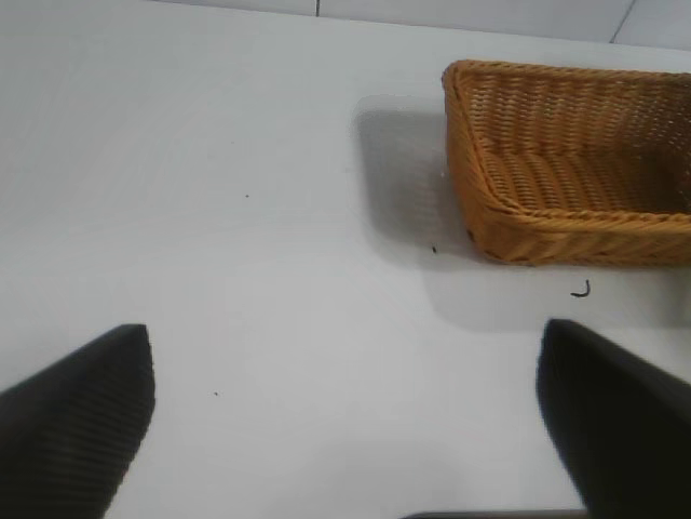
[request] Camera distance of the basket at (572, 162)?
(A) 54 centimetres
(B) 36 centimetres
[reply] A
[request] In this image, which is closer: pixel (220, 451) or pixel (389, 277)?
(A) pixel (220, 451)
(B) pixel (389, 277)
[reply] A
[request] Please tell me the depth of pixel (634, 253) as seen from the camera.
(A) 29 centimetres
(B) 66 centimetres
(C) 19 centimetres
(D) 44 centimetres
[reply] D
[request] Depth of pixel (668, 22) from the viewer?
(A) 70 centimetres
(B) 145 centimetres
(C) 609 centimetres
(D) 297 centimetres
[reply] A
